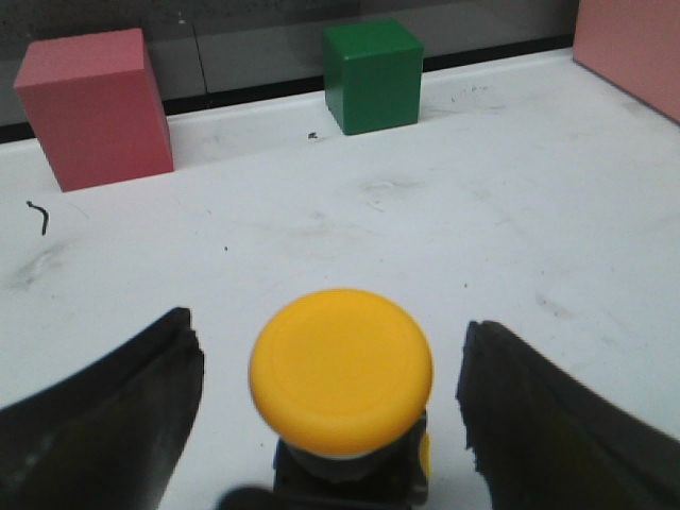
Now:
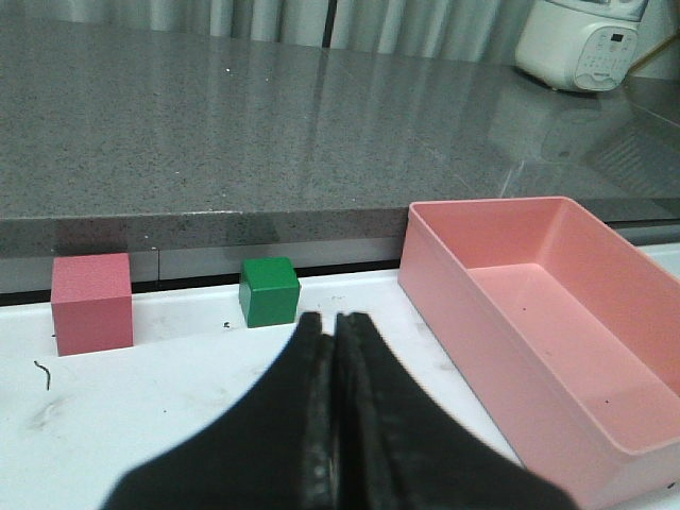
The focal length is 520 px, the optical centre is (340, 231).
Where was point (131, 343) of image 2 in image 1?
[170, 167]
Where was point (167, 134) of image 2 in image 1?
out of view
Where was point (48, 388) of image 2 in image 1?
[43, 232]
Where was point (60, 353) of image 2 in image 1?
[63, 187]
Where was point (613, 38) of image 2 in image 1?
out of view
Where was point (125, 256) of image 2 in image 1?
[138, 32]
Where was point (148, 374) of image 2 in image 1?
[197, 203]
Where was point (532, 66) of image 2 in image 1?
out of view
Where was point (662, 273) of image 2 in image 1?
out of view
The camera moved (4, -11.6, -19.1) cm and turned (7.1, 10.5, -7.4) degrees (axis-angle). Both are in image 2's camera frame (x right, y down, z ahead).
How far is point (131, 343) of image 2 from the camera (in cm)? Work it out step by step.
Same point in image 1: (170, 167)
Lens distortion: small
Corrected for the turn = (170, 167) rotated by (-7.1, -10.5, 7.4) degrees = (66, 200)
Shift in y = 200 - 343 = -143 px
Pixels from centre = 200 - 231 = -31 px
Depth = (focal length * move down - pixels from centre * move ahead) / shift = (520 * (-11.6) - (-31) * (-19.1)) / (-143) = (-6032 - 592.1) / (-143) = -6624.1 / (-143) = 46.3 cm
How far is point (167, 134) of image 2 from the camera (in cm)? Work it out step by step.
Same point in image 1: out of view, so can't triangulate
Depth by eye: about 62.1 cm
